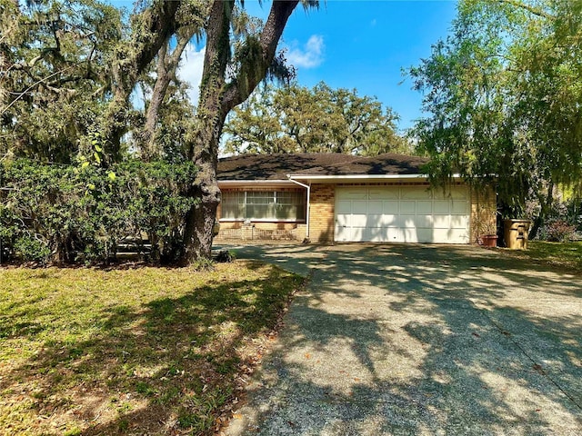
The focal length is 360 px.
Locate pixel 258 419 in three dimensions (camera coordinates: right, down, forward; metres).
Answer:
(-0.22, 1.37, 2.42)

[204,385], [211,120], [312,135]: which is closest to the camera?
[204,385]

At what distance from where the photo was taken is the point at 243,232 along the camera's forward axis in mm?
15055

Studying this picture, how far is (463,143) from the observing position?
873 cm

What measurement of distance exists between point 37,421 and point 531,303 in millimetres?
5859

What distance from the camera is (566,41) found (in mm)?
6695

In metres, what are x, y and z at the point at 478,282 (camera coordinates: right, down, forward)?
(3.46, 1.20, 6.56)

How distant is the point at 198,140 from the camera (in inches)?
283

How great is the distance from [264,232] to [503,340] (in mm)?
11718

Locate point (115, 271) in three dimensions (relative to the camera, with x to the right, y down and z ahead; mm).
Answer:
(-3429, 1042, 6977)

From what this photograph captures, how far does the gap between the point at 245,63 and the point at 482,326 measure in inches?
242

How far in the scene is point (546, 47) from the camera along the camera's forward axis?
6.98m

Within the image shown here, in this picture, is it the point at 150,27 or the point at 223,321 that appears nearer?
the point at 223,321

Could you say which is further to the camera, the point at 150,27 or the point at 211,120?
the point at 150,27

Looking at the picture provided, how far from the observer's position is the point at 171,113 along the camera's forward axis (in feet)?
51.9

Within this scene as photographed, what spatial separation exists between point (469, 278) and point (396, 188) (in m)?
6.96

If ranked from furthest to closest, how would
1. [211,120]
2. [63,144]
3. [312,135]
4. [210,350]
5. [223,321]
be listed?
1. [312,135]
2. [63,144]
3. [211,120]
4. [223,321]
5. [210,350]

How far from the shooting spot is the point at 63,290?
5.53 m

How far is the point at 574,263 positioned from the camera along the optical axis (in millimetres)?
9023

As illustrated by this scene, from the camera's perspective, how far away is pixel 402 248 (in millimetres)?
11867

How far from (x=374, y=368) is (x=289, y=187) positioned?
1204 cm

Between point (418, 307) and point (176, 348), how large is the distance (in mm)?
3288

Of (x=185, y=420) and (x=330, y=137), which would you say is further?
(x=330, y=137)
